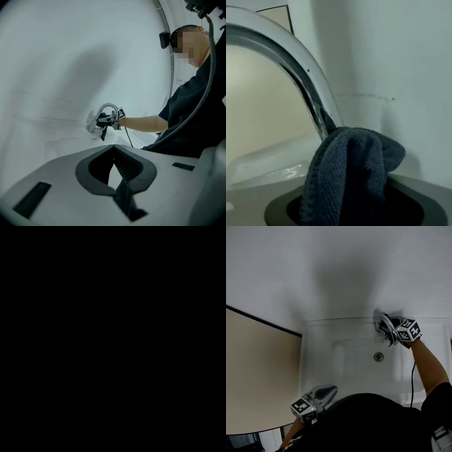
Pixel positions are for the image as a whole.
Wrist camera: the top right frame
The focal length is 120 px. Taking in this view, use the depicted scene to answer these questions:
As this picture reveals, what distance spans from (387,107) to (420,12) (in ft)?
0.310

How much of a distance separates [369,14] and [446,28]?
82mm

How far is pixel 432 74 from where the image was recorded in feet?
0.214

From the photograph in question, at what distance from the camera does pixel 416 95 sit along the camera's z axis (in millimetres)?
85

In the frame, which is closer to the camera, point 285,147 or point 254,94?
point 285,147

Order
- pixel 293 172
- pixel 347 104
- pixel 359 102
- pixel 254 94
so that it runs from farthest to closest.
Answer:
pixel 254 94 > pixel 293 172 > pixel 347 104 > pixel 359 102

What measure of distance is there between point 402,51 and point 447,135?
7.4 centimetres

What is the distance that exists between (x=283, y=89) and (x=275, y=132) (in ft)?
1.055

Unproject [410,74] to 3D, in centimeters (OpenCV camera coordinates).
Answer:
(5.6, -3.1, 8.4)

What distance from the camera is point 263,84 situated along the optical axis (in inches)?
33.69

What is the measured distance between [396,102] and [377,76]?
37 millimetres

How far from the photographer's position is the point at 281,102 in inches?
34.77

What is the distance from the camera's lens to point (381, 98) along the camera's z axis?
0.132 meters

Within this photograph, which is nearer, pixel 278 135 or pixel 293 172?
pixel 293 172

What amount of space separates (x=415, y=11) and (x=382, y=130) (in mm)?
132

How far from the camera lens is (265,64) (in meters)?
0.856

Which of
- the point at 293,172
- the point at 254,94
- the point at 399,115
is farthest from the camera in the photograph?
the point at 254,94

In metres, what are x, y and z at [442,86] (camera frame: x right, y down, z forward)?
(0.067, -0.018, 0.061)

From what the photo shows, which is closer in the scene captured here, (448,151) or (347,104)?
(448,151)

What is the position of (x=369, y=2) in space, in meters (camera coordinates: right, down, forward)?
(0.025, -0.110, 0.093)

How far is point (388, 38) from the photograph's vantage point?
3.60 inches

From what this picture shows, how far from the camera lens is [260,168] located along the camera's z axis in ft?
1.378

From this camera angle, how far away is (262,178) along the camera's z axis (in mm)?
386
